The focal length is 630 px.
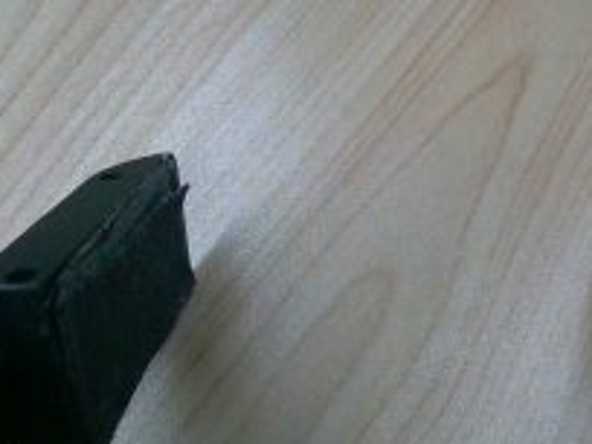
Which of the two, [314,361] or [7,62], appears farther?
[7,62]

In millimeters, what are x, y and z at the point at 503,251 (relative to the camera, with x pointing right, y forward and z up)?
(34, 99, -5)

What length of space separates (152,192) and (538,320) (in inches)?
2.36

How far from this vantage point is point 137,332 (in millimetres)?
79

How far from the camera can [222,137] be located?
0.376 ft

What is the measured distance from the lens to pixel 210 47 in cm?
12.3

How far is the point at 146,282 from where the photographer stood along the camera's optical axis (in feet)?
0.266

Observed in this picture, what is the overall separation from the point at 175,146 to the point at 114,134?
12 millimetres

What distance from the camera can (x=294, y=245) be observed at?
10.5 cm

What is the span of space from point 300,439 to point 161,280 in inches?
1.22

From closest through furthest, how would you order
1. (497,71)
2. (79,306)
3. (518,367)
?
(79,306), (518,367), (497,71)

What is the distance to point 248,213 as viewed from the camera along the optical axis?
0.108 metres

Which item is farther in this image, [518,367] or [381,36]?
[381,36]

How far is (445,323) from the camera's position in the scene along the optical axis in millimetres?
96

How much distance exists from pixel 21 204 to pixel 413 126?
0.069m

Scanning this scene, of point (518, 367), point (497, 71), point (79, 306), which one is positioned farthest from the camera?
point (497, 71)

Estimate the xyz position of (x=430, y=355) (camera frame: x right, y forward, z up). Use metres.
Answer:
(0.021, 0.095, -0.020)

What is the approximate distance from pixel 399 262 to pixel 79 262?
0.169 feet

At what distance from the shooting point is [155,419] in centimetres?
9.7

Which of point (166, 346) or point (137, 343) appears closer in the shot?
point (137, 343)

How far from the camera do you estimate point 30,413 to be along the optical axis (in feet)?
0.216

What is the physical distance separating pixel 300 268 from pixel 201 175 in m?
0.025

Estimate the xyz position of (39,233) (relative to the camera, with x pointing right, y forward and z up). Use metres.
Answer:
(-0.027, 0.071, -0.001)
